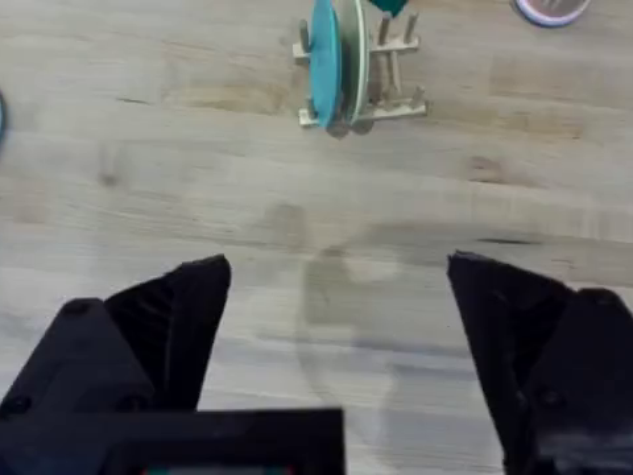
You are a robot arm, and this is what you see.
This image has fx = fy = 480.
The rack near (359, 77) vs the spot at (330, 160): is the first one nearer the camera? Reply YES or NO.
Answer: YES.
How far into the scene is the spot at (274, 207), counting from the camera?
Answer: 49.0 centimetres.
Calculate the distance from the rack near (359, 77) to the spot at (364, 267).
Answer: 18.9 centimetres.
how far away is the spot at (364, 267) from the camera in this shot
Answer: 48.5 centimetres.
Is the separation between the spot at (239, 338) and the camera under 30 centimetres? Reply YES or NO.
Answer: NO.
What depth would a depth sensor at the camera report for the spot at (631, 221)?
Answer: 47.7 centimetres.
How far is the spot at (631, 221) away from the spot at (590, 129)?
Answer: 10.2 centimetres.
More than 90 centimetres between the camera and the spot at (590, 129)? Reply YES or NO.
Answer: NO.
